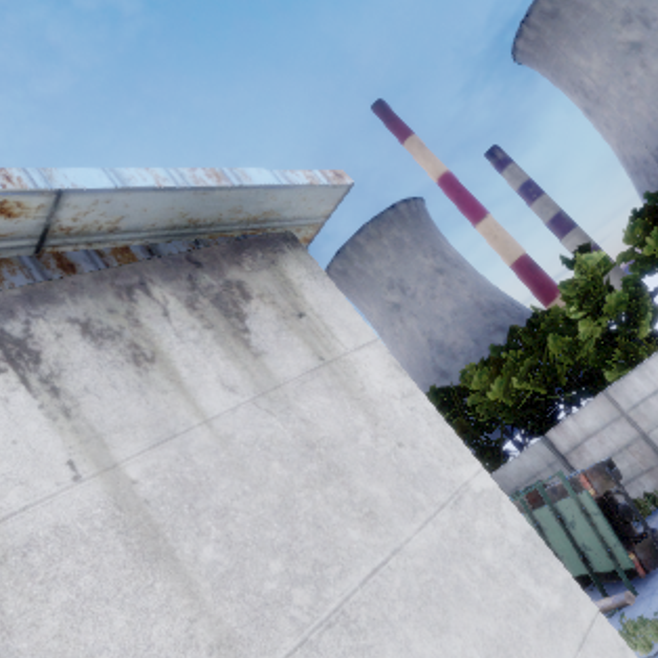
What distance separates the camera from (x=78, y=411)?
3948 mm

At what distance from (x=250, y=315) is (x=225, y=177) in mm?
1060

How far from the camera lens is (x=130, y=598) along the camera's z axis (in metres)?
3.48

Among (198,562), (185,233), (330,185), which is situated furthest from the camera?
(330,185)

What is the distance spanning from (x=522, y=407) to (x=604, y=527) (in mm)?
9777

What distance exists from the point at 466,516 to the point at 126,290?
2.97m

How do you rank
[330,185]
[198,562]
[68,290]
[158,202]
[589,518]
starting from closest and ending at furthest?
1. [198,562]
2. [68,290]
3. [158,202]
4. [330,185]
5. [589,518]

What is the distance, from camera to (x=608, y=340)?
75.9 feet

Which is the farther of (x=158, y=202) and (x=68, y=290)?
(x=158, y=202)

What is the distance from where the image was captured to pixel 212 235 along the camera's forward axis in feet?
17.9

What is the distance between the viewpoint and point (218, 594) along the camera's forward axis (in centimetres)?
372

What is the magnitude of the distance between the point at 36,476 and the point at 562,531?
1740cm

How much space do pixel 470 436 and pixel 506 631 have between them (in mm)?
27896

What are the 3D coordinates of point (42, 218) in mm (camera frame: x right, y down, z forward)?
(-1758, -688, 4228)

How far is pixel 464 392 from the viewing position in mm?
33416

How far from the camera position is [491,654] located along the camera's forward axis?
14.4ft

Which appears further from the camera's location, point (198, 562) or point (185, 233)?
point (185, 233)

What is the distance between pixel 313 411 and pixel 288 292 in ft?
3.78

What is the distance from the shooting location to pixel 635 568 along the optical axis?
16288mm

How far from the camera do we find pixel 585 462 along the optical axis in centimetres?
2278

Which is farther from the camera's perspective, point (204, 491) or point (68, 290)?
point (68, 290)

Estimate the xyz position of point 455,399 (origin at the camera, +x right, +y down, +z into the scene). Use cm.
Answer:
(641, 347, 3345)

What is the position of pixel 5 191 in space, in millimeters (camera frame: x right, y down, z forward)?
(-1824, -785, 3880)
